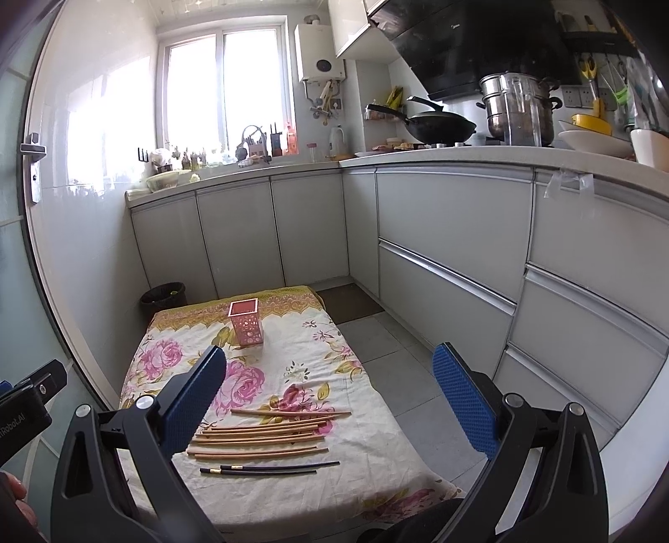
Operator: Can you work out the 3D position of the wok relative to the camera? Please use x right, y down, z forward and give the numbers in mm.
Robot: (410, -608, 865)
